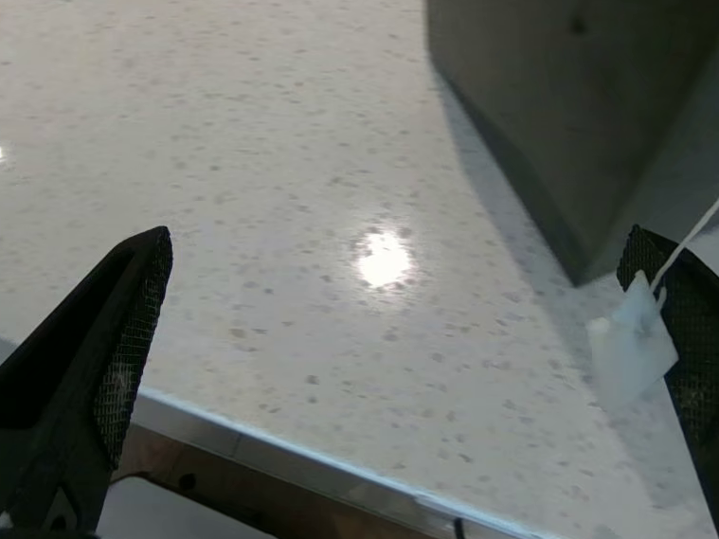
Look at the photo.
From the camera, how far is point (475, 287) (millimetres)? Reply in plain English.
That's 235 millimeters.
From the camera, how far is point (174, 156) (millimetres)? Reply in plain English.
That's 276 millimeters.
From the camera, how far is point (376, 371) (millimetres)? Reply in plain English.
That's 227 millimeters.
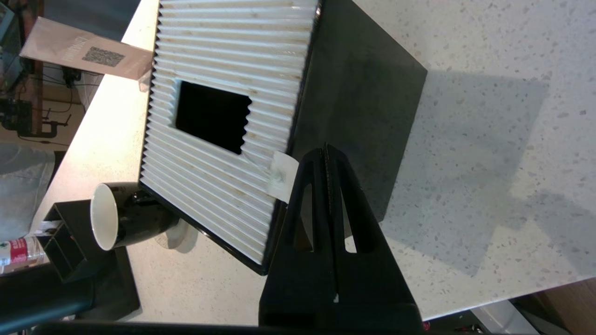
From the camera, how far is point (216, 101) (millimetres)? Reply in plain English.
That's 172 millimeters.
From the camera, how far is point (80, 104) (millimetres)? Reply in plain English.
That's 2745 millimeters.
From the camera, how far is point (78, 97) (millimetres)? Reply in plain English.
That's 2772 millimeters.
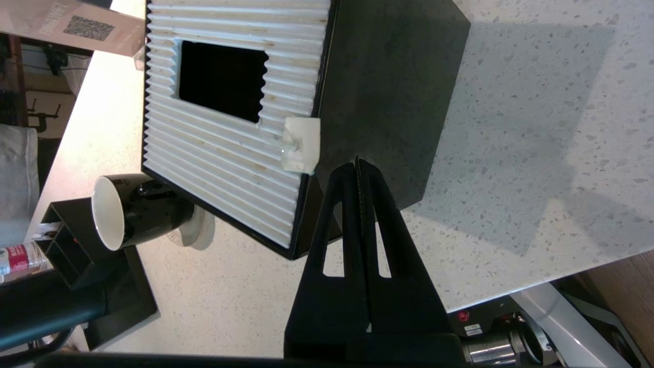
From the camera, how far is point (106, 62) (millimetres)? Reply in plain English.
That's 550 millimeters.
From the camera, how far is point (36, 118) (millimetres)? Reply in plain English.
That's 1193 millimeters.
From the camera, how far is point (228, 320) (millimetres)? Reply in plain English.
That's 439 millimeters.
